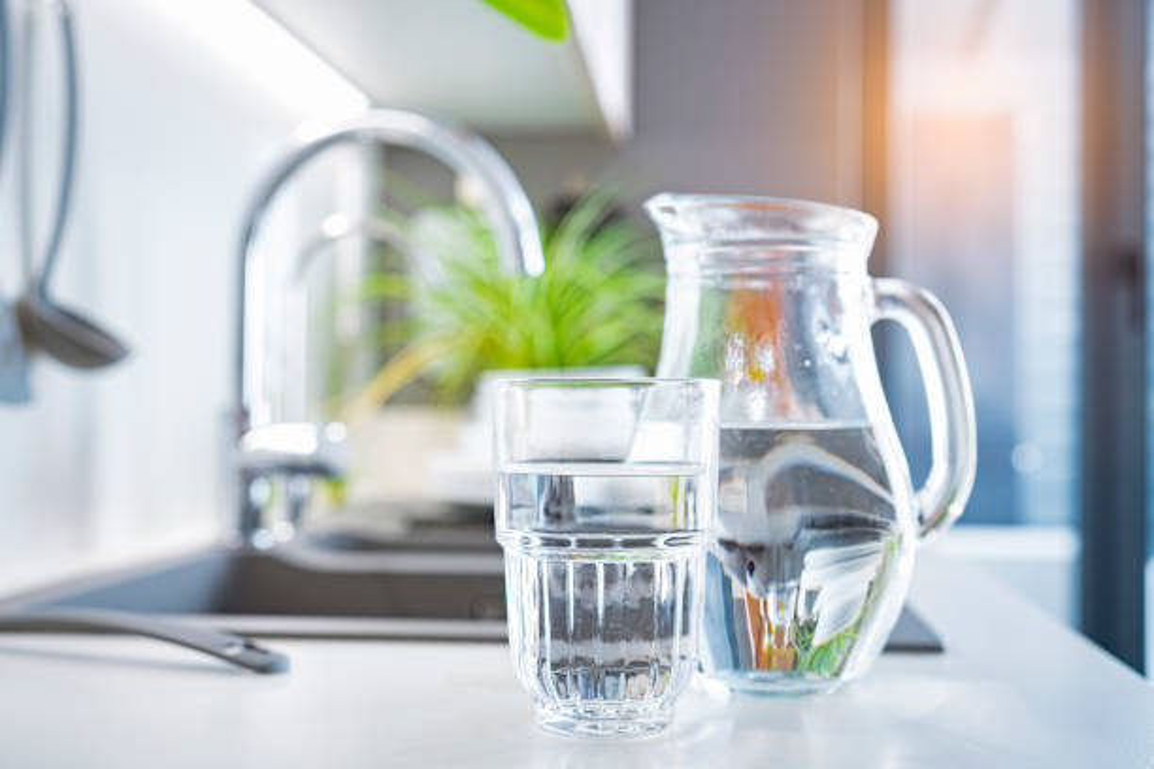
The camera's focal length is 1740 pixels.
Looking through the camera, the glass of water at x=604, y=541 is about 0.634 m away.
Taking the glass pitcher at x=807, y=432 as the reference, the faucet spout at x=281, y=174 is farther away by 0.432 m.
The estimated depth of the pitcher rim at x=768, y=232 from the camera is 0.712 m.
